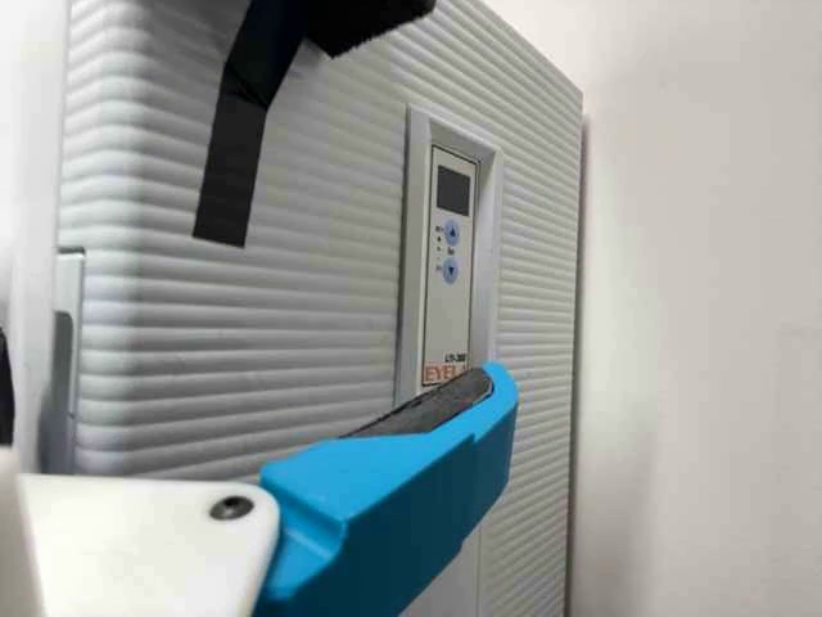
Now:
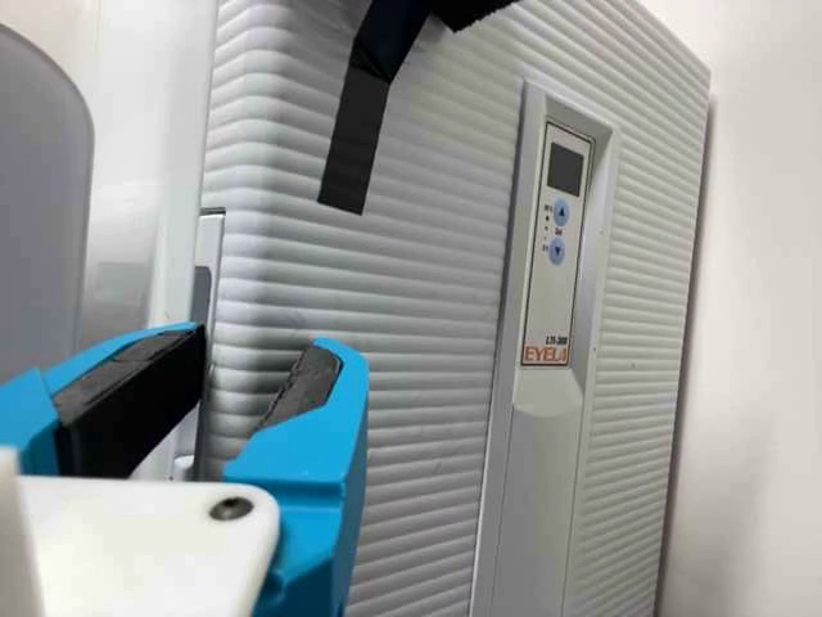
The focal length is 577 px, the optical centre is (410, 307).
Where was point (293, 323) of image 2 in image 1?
[172, 368]
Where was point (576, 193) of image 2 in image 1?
[465, 213]
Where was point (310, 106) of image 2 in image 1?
[178, 135]
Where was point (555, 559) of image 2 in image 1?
[466, 575]
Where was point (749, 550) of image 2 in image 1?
[645, 542]
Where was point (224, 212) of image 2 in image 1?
[84, 252]
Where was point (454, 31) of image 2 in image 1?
[331, 57]
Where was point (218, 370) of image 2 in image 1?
[84, 427]
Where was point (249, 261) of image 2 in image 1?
[117, 304]
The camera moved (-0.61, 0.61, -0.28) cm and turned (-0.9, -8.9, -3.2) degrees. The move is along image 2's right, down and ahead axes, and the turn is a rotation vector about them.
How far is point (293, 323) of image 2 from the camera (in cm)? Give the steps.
Match in image 1: (172, 368)
Lens distortion: small
Corrected for the turn = (172, 368) rotated by (0.9, 8.9, 3.2) degrees = (269, 346)
Parallax in x = 269 - 293 = -24 px
Pixels from centre = 269 - 410 = -141 px
Depth = (focal length * move right - pixels from centre * move ahead) / parallax = (577 * (-0.61) - (-141) * (-0.28)) / (-24) = (-351.97 - 39.48) / (-24) = -391.45 / (-24) = 16.3 cm
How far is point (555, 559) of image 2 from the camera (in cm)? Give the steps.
Match in image 1: (466, 575)
Lens distortion: small
Corrected for the turn = (466, 575) rotated by (0.9, 8.9, 3.2) degrees = (543, 576)
Parallax in y = 576 - 559 = 17 px
Pixels from centre = 576 - 307 = 269 px
Depth = (focal length * move down - pixels from centre * move ahead) / parallax = (577 * 0.61 - 269 * (-0.28)) / 17 = (351.97 - (-75.32)) / 17 = 427.29 / 17 = 25.1 cm
